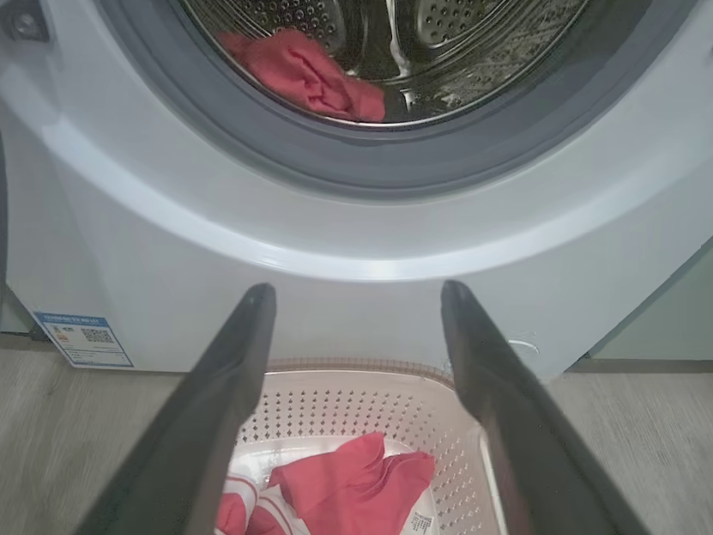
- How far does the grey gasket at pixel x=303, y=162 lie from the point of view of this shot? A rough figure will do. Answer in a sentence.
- The distance from the camera to the grey gasket at pixel x=303, y=162 is 13 inches.
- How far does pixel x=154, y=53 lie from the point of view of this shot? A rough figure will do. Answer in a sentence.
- The distance from the camera to pixel x=154, y=53 is 10 inches.
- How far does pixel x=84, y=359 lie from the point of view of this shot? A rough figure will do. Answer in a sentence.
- The distance from the camera to pixel x=84, y=359 is 20 inches.
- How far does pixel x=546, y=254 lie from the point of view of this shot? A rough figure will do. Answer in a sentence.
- The distance from the camera to pixel x=546, y=254 is 14 inches.
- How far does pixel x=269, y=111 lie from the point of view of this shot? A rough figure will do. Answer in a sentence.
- The distance from the camera to pixel x=269, y=111 is 13 inches.
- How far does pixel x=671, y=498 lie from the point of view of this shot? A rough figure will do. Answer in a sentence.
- The distance from the camera to pixel x=671, y=498 is 21 inches.
